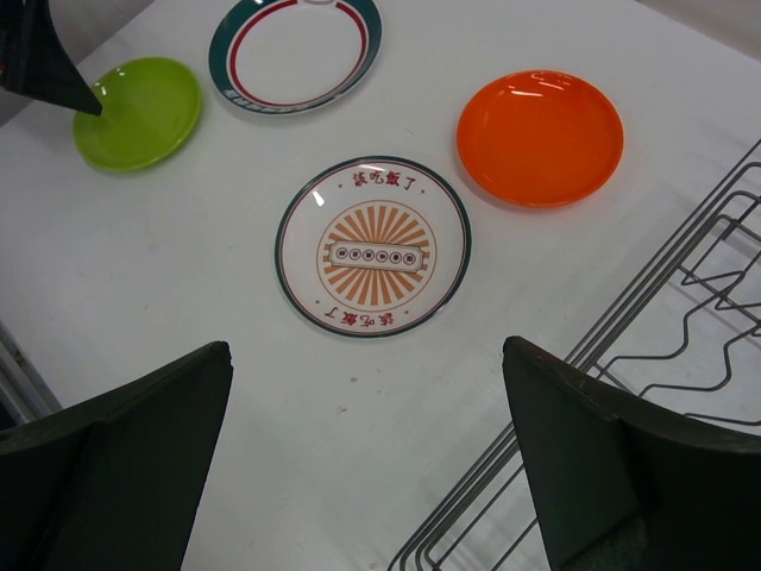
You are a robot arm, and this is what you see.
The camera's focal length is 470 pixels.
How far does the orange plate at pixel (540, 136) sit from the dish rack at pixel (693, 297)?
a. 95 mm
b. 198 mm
b

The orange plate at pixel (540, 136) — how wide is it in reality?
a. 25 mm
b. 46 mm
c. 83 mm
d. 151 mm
d

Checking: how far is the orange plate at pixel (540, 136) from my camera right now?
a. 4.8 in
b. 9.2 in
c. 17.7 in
c

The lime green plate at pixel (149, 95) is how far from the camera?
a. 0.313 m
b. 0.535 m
b

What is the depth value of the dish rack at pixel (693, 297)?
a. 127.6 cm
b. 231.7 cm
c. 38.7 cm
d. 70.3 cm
c

